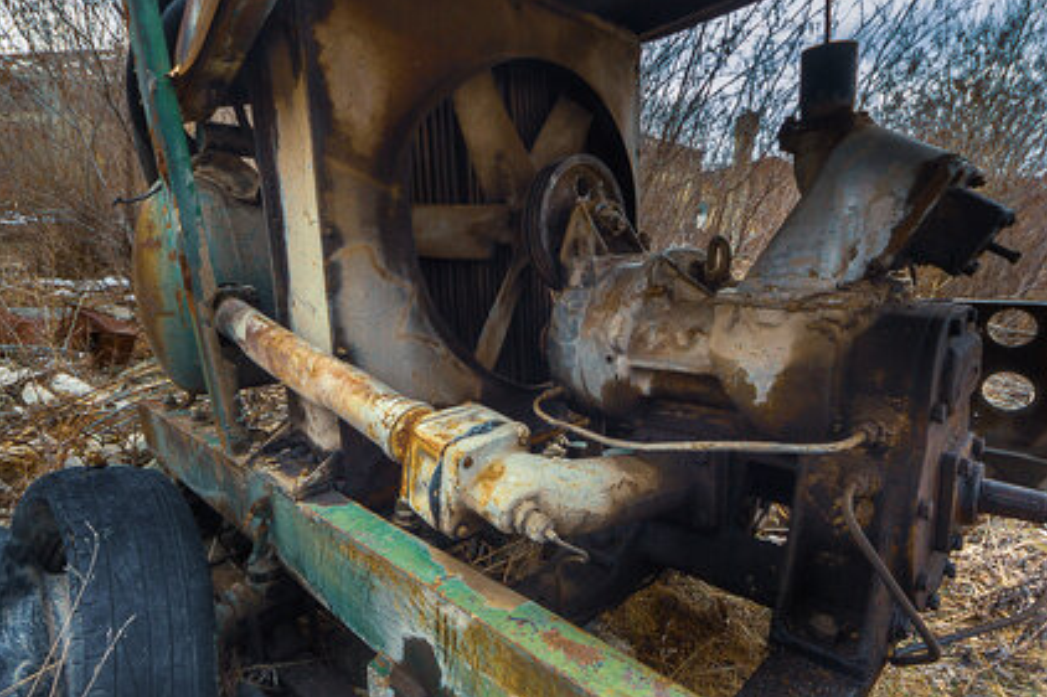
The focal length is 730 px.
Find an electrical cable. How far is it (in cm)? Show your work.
Position in the image: (693, 445)
Endpoints: (534, 412), (867, 442)
Span in pixels = √((867 - 534)² + (442 - 412)²) = 334 px
Real span ≈ 50.8 cm
Depth = focal length × real span / span in pixels = 730 × 50.8 / 334 = 111.0 cm
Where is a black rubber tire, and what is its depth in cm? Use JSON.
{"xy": [130, 641], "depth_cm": 126.5}
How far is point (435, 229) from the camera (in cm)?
172.3
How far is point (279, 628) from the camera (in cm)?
173.2
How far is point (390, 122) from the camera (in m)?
1.575
